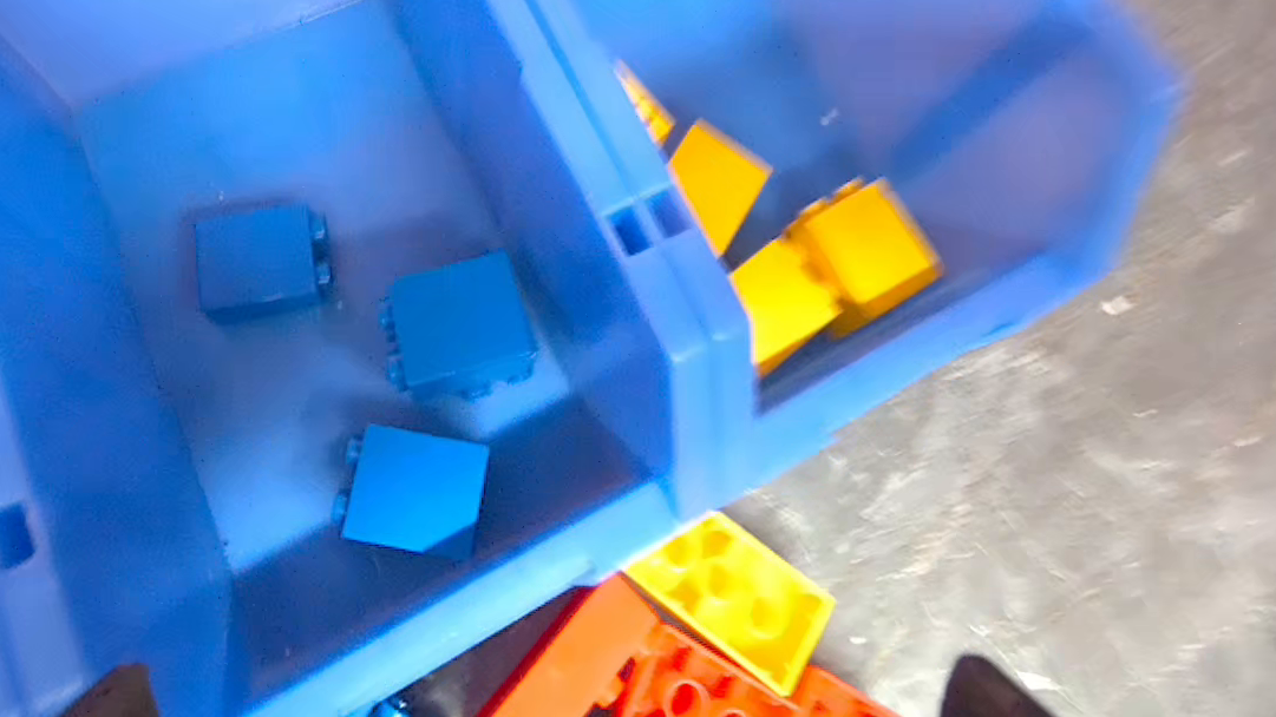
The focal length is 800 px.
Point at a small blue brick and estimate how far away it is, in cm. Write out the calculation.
Location: (260, 254)
Endpoints: (197, 269), (328, 253)
Size in the image = √((328 - 197)² + (269 - 253)²) = 132 px
Physical size ≈ 4.4 cm
Depth = focal length · physical size / size in the image = 800 · 4.4 / 132 = 26.7 cm
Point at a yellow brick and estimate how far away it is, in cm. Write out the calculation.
Location: (715, 578)
Endpoints: (703, 638), (770, 550)
Size in the image = √((770 - 703)² + (638 - 550)²) = 111 px
Physical size ≈ 3.4 cm
Depth = focal length · physical size / size in the image = 800 · 3.4 / 111 = 24.5 cm
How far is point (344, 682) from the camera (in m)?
0.203
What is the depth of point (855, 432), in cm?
29.5
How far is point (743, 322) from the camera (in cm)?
18.4
